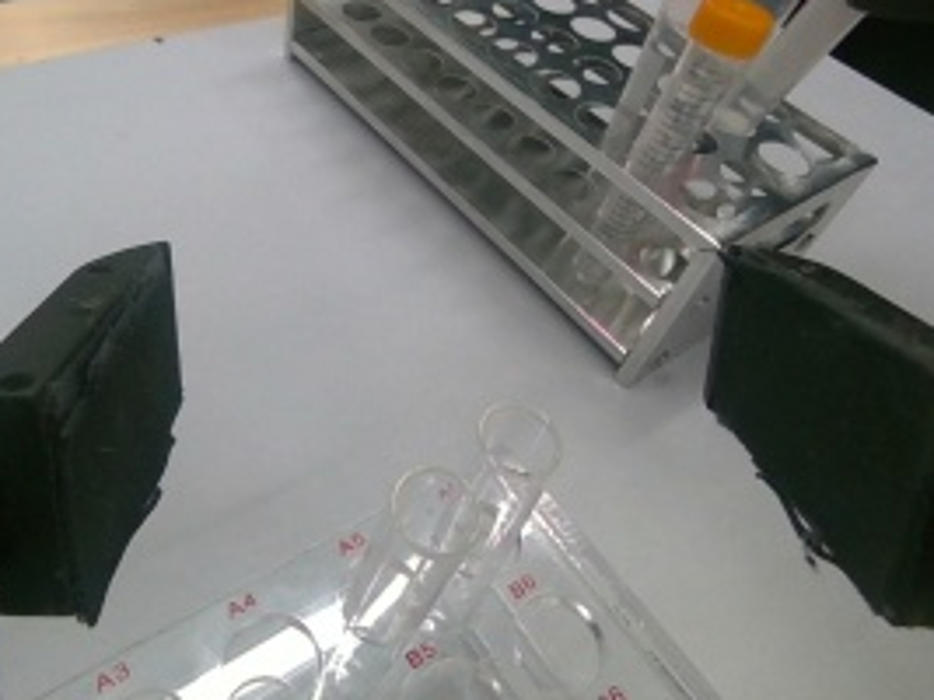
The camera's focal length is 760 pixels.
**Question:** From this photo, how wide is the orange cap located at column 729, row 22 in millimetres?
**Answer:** Something like 20 mm.

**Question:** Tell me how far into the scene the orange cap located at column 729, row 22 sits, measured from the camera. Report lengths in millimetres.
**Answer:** 212 mm.

